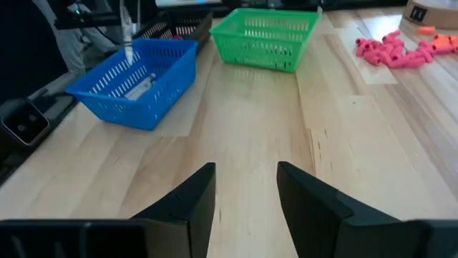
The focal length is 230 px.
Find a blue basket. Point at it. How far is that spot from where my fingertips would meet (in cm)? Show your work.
Where the fingertips would meet: pixel (249, 169), depth ≈ 10.9 cm
Blue basket: pixel (164, 57), depth ≈ 36.8 cm
Ahead = object depth − fingertip depth = 36.8 − 10.9 = 25.9 cm
Right of the fingertips ≈ -10.9 cm
Down from the fingertips ≈ -13.3 cm
Distance = √(ahead² + right² + down²) = √(25.9² + (-10.9)² + (-13.3)²) = 31.1 cm
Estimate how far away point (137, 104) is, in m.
0.255
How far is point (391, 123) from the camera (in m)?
0.260
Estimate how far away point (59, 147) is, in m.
0.290
